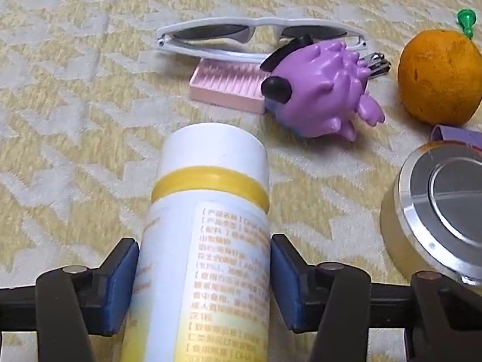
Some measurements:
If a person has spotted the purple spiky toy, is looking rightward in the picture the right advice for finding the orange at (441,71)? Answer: yes
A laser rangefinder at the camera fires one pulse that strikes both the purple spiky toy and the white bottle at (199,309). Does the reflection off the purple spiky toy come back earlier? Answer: no
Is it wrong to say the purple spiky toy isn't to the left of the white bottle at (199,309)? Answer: no
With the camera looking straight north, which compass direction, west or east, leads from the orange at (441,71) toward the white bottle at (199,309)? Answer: west
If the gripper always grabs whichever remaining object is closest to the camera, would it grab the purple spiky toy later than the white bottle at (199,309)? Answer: yes
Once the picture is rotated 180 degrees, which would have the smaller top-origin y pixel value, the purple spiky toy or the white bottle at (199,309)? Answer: the white bottle
